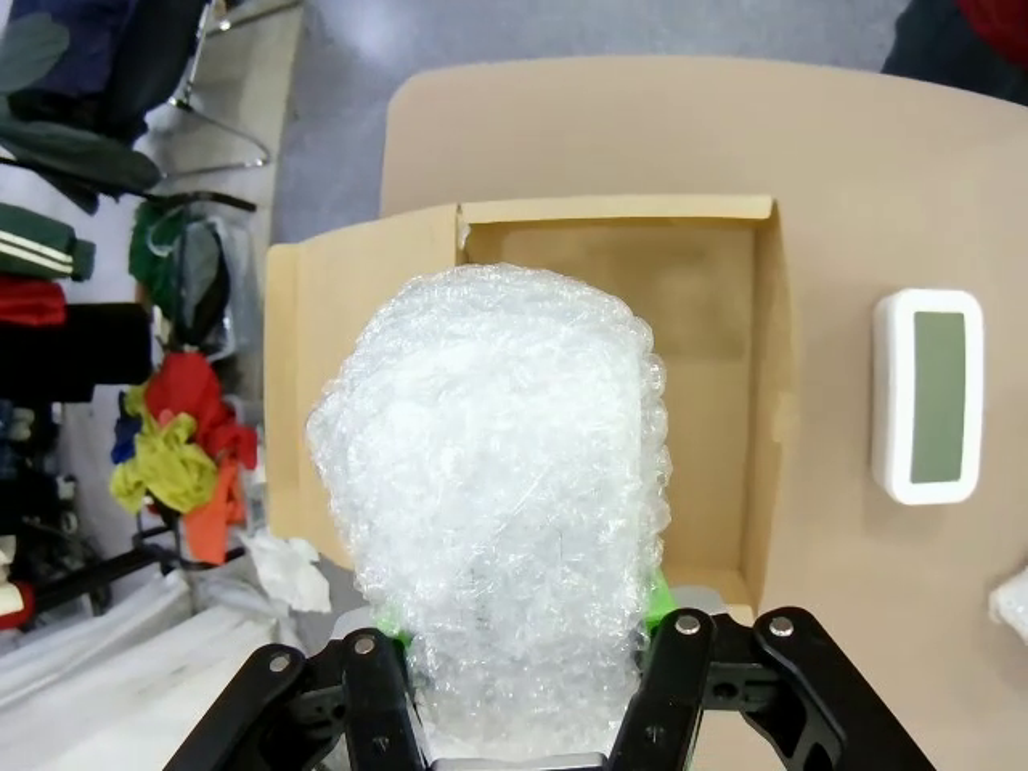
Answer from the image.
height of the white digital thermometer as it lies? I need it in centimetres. 4.7
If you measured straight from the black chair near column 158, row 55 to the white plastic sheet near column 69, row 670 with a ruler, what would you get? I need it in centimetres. 159.9
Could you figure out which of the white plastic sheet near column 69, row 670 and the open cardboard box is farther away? white plastic sheet
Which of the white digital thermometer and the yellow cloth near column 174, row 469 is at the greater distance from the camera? yellow cloth
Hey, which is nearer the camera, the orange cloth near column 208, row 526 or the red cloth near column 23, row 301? red cloth
